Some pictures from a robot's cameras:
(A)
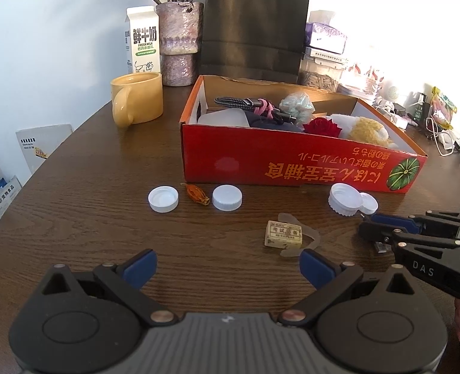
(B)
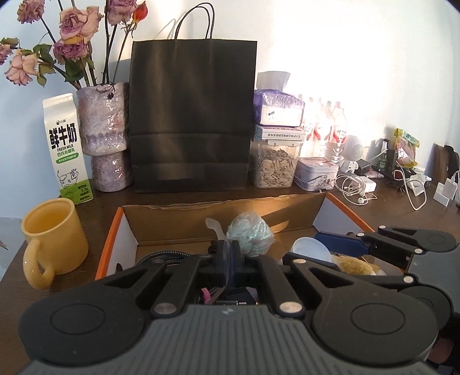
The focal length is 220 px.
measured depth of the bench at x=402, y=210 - 43.8 cm.
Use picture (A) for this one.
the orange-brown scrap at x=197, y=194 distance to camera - 21.9 cm.
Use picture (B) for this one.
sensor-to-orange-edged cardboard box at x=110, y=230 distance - 22.0 cm.
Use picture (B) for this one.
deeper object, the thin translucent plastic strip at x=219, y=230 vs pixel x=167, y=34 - Pixel x=167, y=34.
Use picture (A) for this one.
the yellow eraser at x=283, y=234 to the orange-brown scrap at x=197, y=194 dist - 9.0 cm.
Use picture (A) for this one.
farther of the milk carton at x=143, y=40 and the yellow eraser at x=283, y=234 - The milk carton.
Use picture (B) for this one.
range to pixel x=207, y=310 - 5.8 cm.
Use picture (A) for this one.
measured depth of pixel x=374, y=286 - 7.5 cm.
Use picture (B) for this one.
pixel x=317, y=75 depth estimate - 50.5 cm.
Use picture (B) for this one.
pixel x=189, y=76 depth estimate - 37.6 cm.
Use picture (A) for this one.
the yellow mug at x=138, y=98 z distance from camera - 33.0 cm.
